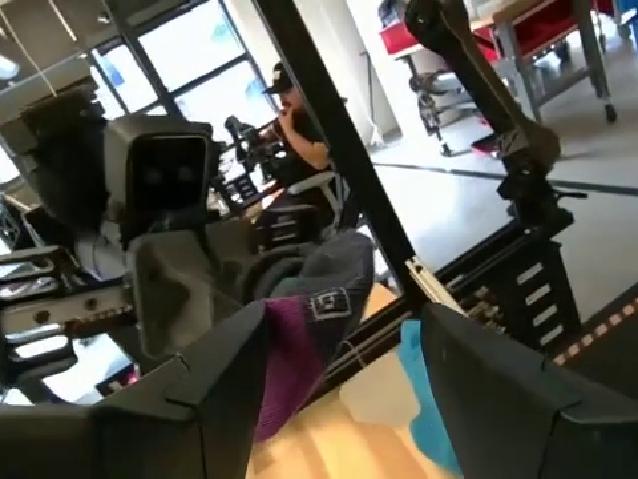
<question>From this vantage point, how far off is the point at x=223, y=306 (m)? No need to be exact. Tell me briefly.</question>
<answer>Somewhere near 0.18m.</answer>
<question>From this vantage point, how far off is the point at x=126, y=168 (m)? No need to be exact. Tell me briefly.</question>
<answer>Somewhere near 0.21m.</answer>
<question>From this vantage point, how far off is the point at x=343, y=270 (m)? No need to be exact. Tell me briefly.</question>
<answer>Somewhere near 0.13m.</answer>
<question>From this vantage point, how far off is the point at x=120, y=193 (m)? No need to be exact. Tell me briefly.</question>
<answer>Somewhere near 0.22m.</answer>
